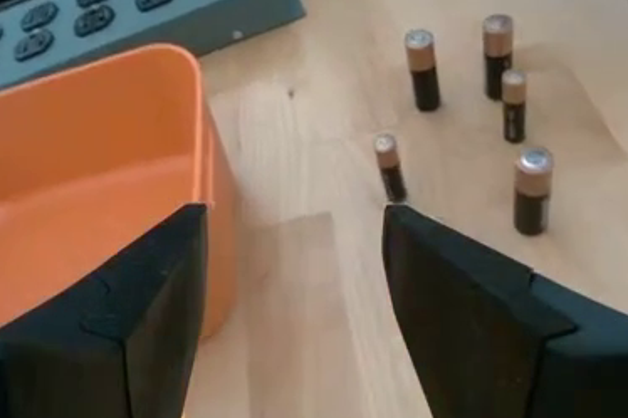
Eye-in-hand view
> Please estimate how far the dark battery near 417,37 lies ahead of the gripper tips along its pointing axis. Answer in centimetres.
17.4
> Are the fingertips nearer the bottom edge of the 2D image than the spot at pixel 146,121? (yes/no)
yes
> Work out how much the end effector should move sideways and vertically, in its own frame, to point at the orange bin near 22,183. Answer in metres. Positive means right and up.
-0.160, -0.093
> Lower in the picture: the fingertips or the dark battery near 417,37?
the fingertips
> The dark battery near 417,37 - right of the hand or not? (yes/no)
yes
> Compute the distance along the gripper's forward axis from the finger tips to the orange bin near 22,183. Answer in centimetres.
21.6
